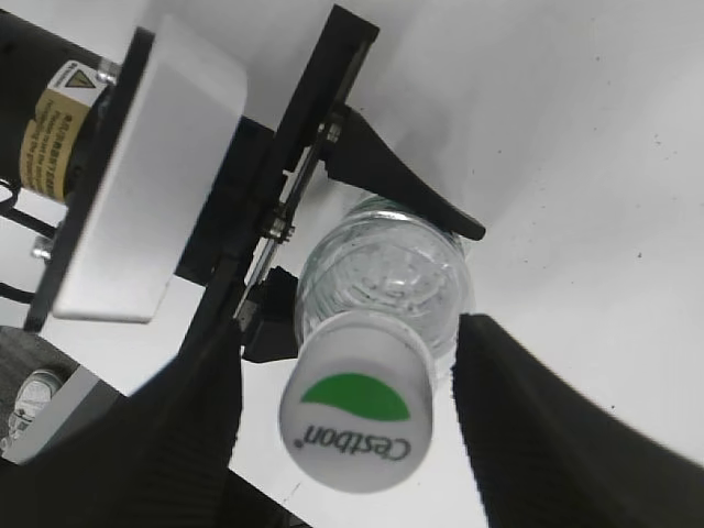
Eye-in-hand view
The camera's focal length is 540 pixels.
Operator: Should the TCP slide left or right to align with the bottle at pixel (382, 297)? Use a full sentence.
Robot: Horizontally, the bottle at pixel (382, 297) is offset from the gripper to the right.
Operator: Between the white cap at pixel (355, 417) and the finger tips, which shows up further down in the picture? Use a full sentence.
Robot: In the picture, the white cap at pixel (355, 417) appears further down.
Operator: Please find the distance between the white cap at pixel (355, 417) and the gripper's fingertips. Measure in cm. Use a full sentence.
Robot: The distance separating the white cap at pixel (355, 417) from the fingertips is 1.9 cm.
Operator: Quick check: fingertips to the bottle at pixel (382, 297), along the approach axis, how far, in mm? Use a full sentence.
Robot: Along the gripper's pointing direction, the bottle at pixel (382, 297) lies ahead of the fingertips by 36 mm.
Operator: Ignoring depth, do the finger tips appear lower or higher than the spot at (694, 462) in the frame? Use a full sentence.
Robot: In the frame, the finger tips appear higher than the spot at (694, 462).
